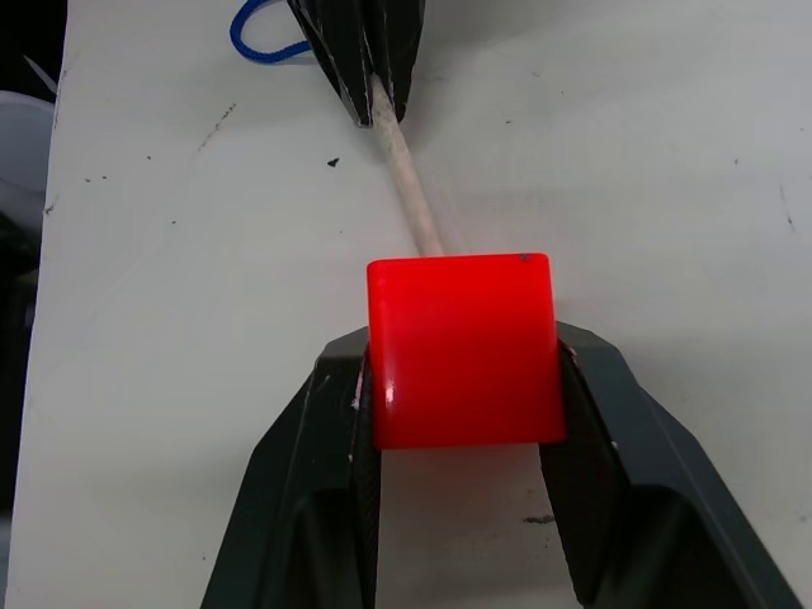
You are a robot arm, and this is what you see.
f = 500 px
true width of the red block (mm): 28
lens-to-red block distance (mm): 75
